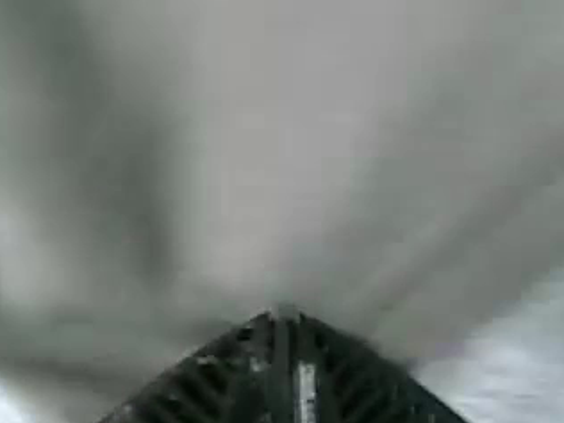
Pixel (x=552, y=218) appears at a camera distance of 4.7 in.
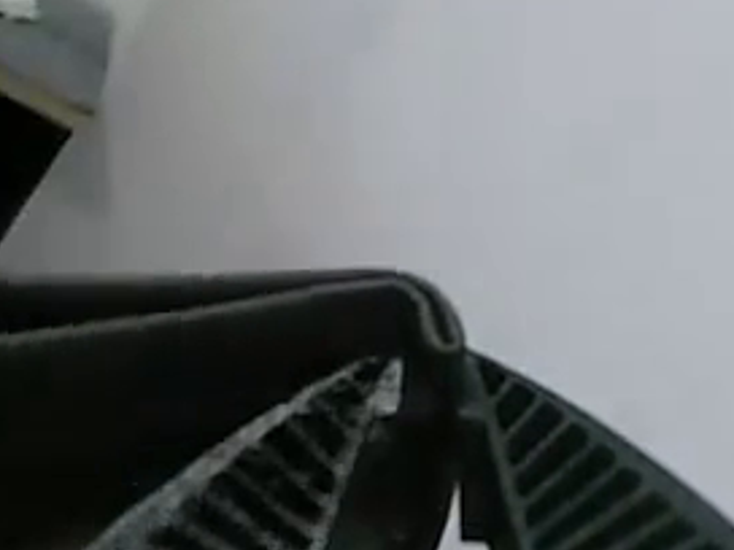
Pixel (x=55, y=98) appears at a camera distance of 52.7 in.
